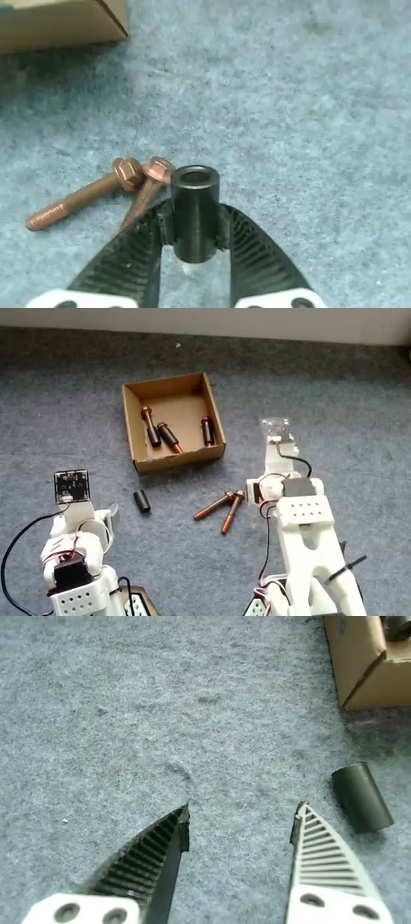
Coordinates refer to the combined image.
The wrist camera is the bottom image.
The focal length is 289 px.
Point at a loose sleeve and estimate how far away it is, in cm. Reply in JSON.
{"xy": [362, 797], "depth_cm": 14.3}
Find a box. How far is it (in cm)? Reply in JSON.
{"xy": [362, 664], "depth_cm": 13.4}
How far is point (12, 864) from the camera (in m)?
0.172
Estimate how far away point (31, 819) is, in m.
0.178
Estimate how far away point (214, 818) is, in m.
0.164
